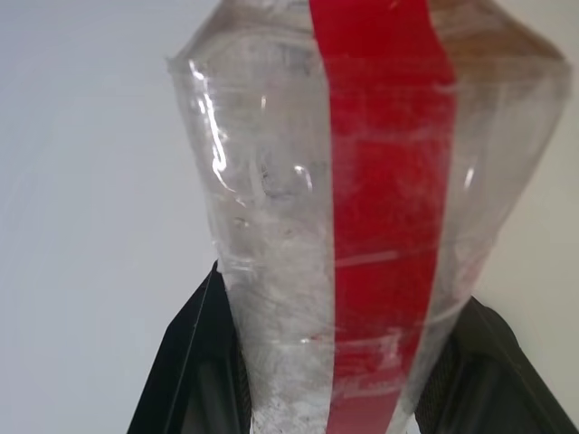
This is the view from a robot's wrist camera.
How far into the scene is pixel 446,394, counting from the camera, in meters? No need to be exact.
About 0.07 meters.
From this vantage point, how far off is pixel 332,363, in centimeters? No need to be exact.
Pixel 332,363 sits about 7 centimeters away.
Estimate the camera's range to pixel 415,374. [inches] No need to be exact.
It's about 3 inches away.
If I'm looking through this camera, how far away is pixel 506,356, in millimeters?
It's roughly 61 millimeters from the lens.
